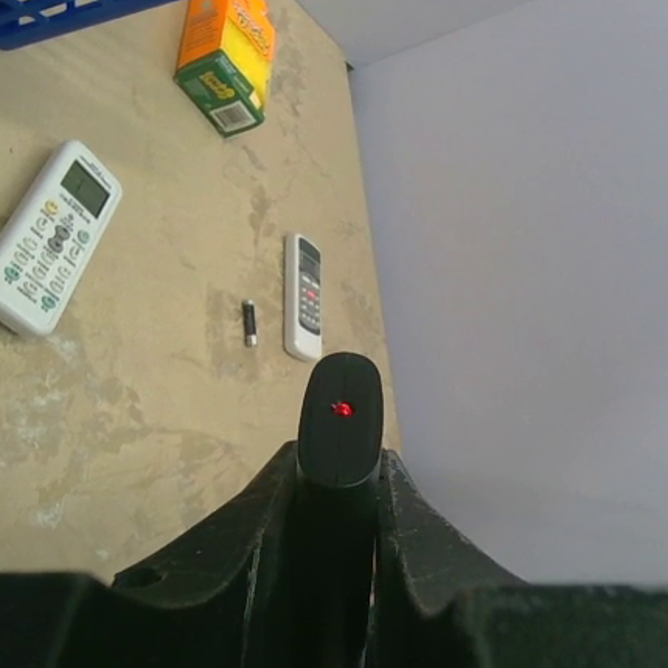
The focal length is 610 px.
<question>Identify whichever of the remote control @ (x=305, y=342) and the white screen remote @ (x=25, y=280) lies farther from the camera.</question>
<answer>The remote control.</answer>
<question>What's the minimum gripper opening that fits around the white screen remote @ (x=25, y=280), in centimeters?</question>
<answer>4.8 cm.</answer>
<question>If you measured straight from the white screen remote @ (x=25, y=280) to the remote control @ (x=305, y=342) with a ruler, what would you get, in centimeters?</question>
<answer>31.2 cm.</answer>
